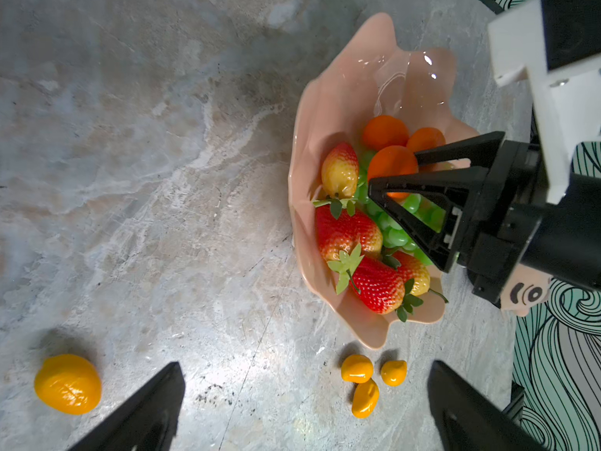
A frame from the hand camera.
(1) Relative to the photo, should the small yellow-orange oval fruit at column 357, row 369 be pushed down or up so it arrives at the fruit bowl at column 378, row 78?
Solution: Up
(2) Is the small yellow-orange oval fruit at column 357, row 369 narrow enough to fit between gripper fingers opened all the way to 2 inches? Return a boolean.
Solution: True
